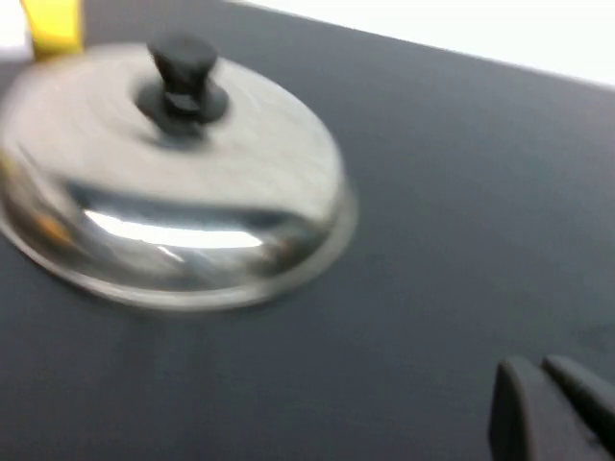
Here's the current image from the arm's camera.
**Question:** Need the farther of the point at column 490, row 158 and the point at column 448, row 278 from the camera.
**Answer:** The point at column 490, row 158

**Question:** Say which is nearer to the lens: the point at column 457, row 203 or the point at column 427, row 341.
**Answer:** The point at column 427, row 341

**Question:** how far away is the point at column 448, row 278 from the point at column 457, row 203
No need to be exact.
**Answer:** 69 mm

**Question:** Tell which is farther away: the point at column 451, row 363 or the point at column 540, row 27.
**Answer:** The point at column 540, row 27

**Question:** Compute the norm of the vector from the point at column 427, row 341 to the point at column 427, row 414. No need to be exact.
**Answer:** 39 mm

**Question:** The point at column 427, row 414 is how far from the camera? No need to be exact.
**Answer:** 243 mm

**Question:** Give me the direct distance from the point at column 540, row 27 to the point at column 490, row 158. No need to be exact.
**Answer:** 221 mm

